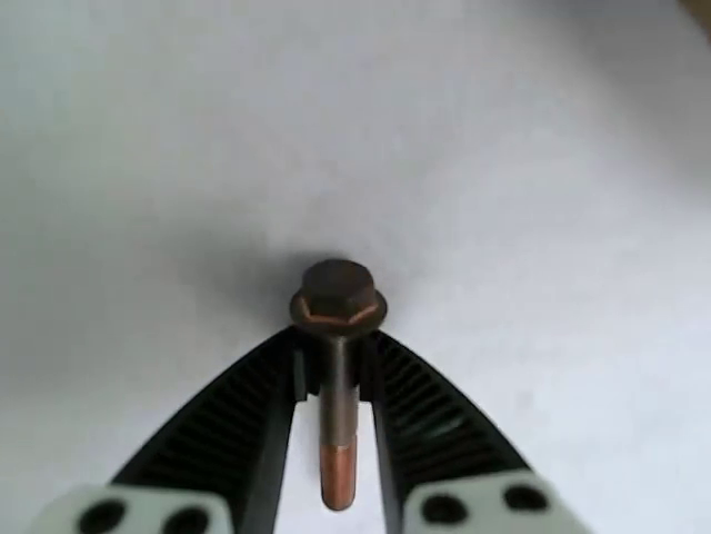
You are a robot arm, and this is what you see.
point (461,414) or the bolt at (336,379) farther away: bolt at (336,379)
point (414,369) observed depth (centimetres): 11.2
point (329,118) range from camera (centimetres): 11.7
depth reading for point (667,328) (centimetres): 13.8
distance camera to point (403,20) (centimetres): 10.8
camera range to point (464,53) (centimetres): 11.1
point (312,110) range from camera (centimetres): 11.6
